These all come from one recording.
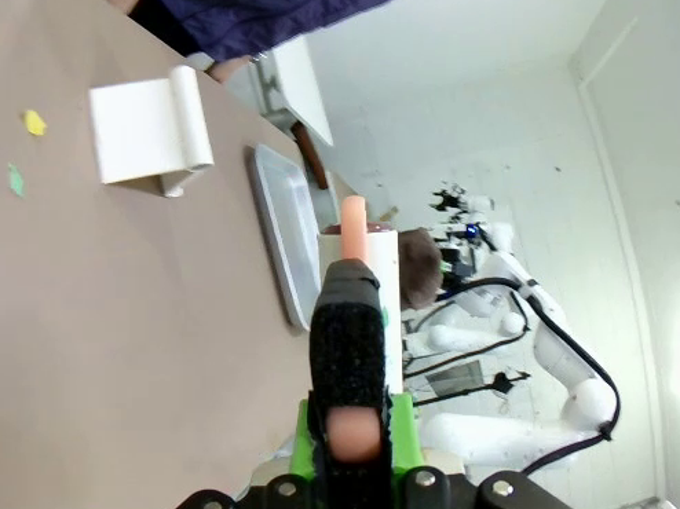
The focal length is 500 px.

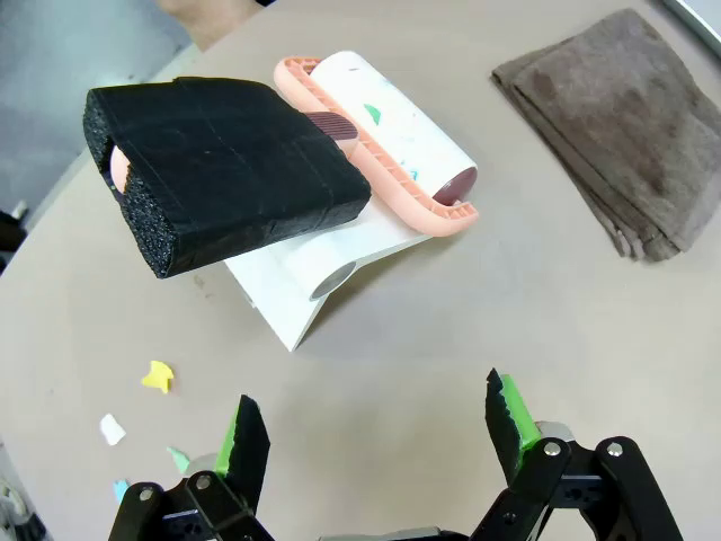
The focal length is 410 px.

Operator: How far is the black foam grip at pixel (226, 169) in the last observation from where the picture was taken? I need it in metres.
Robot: 0.12
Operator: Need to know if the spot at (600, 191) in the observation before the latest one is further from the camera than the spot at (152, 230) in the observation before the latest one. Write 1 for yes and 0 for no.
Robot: 1
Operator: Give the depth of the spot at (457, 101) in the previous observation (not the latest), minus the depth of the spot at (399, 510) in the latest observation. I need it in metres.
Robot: 3.79
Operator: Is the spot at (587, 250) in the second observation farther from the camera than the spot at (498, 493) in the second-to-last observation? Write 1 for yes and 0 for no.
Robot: 1
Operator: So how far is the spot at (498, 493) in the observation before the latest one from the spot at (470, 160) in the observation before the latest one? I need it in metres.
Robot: 4.12
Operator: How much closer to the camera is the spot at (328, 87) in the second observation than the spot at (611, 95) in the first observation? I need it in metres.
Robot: 2.96
